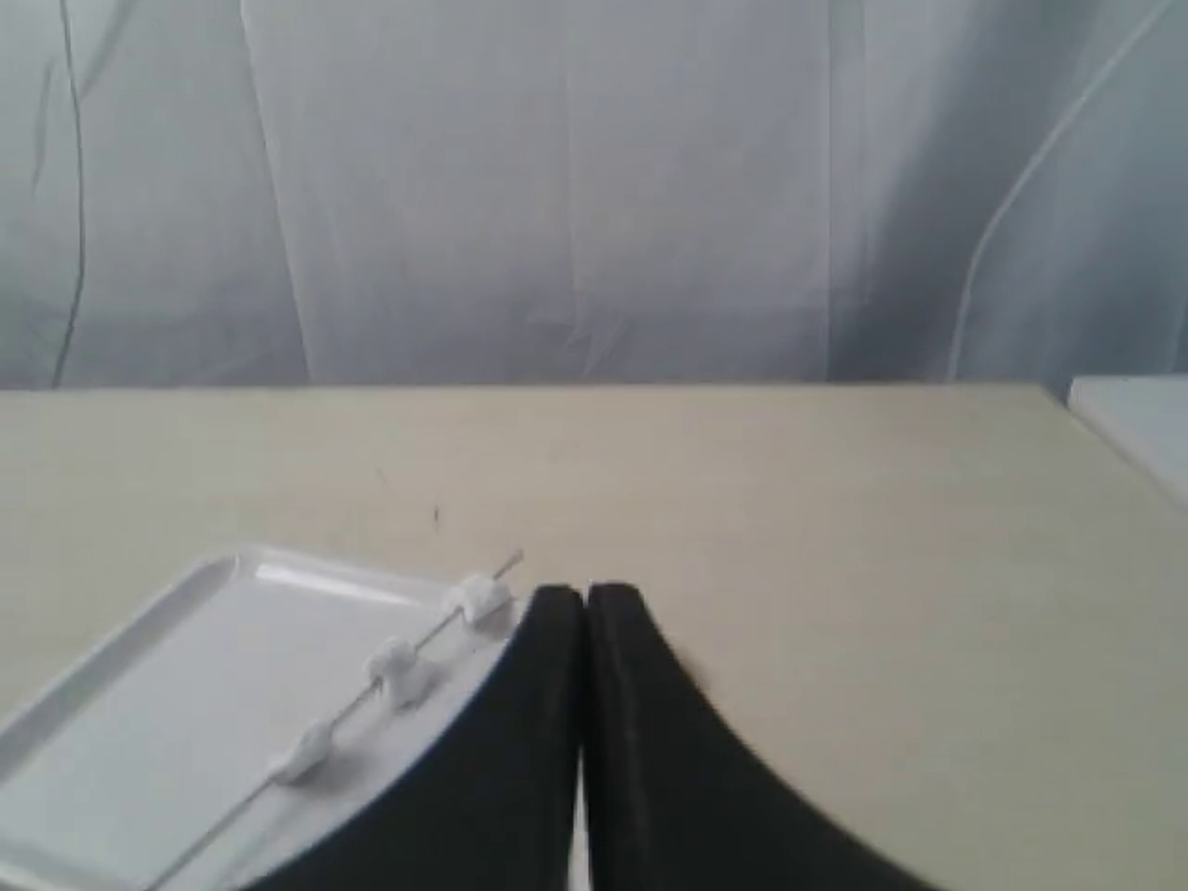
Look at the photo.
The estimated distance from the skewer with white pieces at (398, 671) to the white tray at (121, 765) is 0.114 meters.
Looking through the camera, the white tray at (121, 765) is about 0.375 meters away.
